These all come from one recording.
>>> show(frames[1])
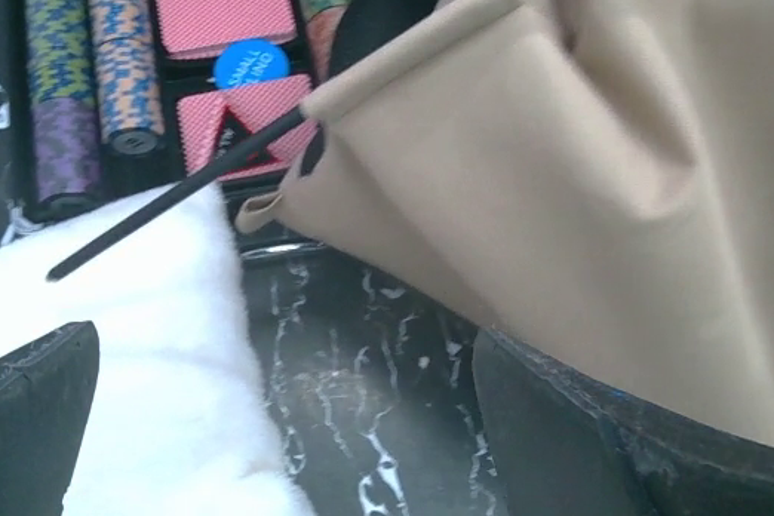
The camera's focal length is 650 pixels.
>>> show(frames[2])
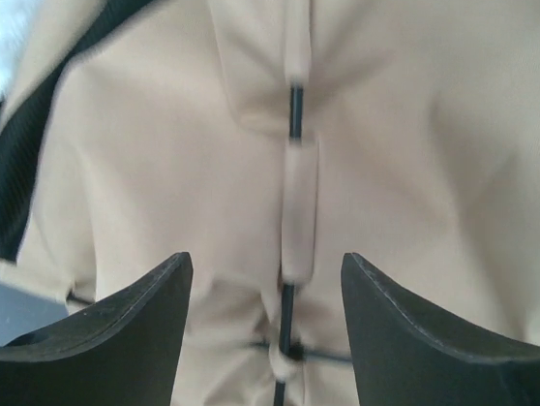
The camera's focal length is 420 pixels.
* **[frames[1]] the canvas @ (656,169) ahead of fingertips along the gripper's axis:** 8.0 centimeters.
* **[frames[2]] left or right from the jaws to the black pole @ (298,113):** Right.
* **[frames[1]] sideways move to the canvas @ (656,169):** 12.3 centimeters right.
